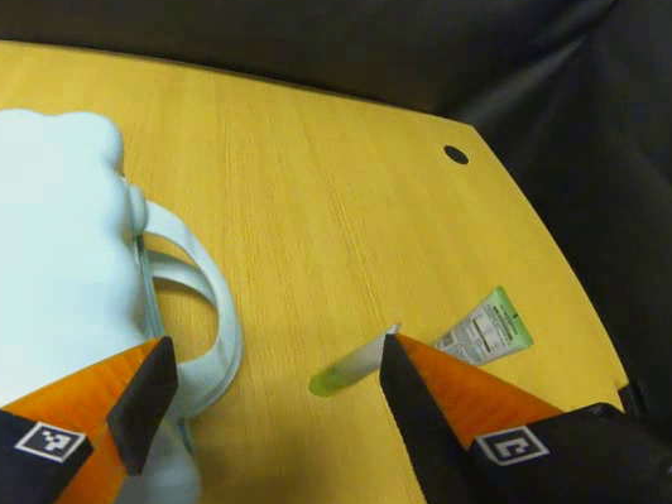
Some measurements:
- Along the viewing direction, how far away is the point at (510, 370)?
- About 438 millimetres.
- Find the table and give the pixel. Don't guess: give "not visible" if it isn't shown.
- (298, 198)
